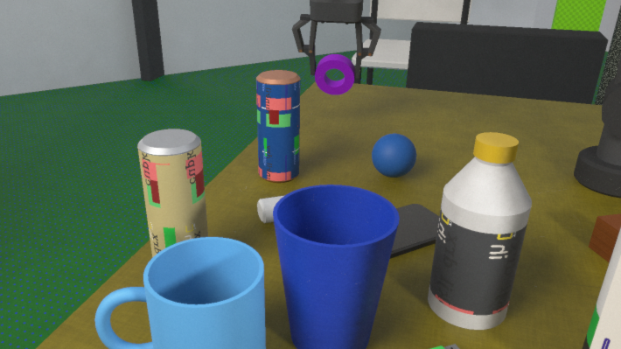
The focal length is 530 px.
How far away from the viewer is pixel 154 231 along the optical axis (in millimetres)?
462

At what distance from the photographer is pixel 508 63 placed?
165.9 centimetres

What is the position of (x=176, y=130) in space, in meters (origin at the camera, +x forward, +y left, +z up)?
(0.463, 0.118, 0.039)

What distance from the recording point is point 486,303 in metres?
0.428

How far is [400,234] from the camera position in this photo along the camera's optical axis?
0.553m

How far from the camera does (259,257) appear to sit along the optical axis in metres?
0.373

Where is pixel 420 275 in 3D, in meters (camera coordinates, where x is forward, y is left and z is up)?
(0.505, -0.103, -0.095)

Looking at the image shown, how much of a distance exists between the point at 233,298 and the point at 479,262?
19.6 centimetres

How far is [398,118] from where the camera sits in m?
0.905

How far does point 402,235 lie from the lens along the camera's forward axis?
55.2cm

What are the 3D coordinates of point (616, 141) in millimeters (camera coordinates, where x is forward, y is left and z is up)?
(651, -364, 39)

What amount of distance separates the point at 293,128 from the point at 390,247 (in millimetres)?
308

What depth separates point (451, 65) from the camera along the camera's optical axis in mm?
1707

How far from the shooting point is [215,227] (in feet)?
1.879
